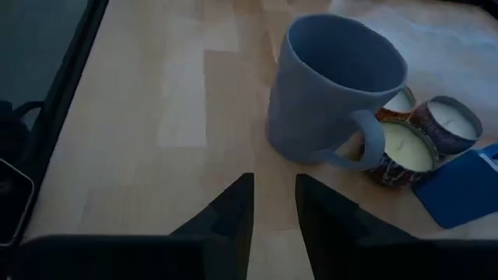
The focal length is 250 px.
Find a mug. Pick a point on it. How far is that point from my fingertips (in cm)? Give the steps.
Where the fingertips would meet: pixel (274, 184), depth ≈ 10.9 cm
Mug: pixel (341, 73), depth ≈ 21.7 cm
Ahead = object depth - fingertip depth = 21.7 - 10.9 = 10.8 cm
Right of the fingertips ≈ 6.8 cm
Down from the fingertips ≈ -7.7 cm
Distance = sqrt(ahead^2 + right^2 + down^2) = sqrt(10.8^2 + 6.8^2 + (-7.7)^2) = 14.9 cm
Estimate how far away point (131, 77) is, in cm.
25.6
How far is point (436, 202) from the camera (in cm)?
21.9
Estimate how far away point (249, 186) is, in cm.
9.0
